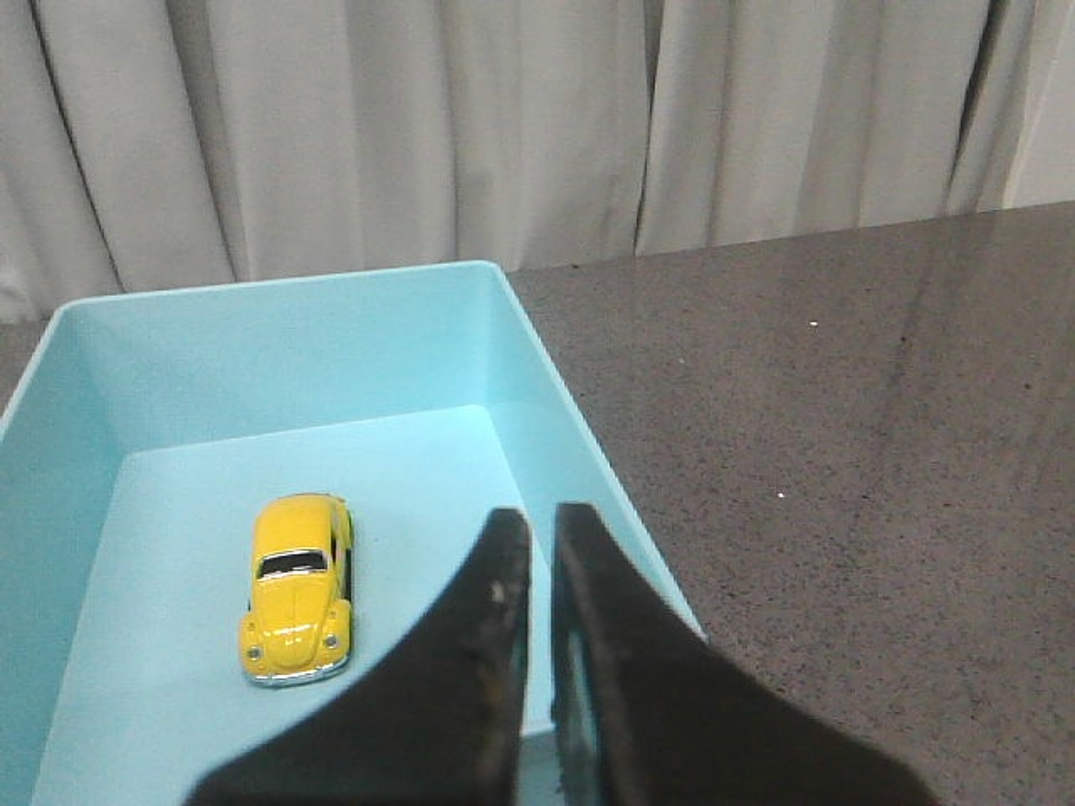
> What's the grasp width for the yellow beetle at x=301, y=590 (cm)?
About 4.3 centimetres.
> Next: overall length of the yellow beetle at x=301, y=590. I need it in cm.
Best guess, 8.5 centimetres.
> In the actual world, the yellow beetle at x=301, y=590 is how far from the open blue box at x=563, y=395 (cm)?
Estimated: 14.4 centimetres.
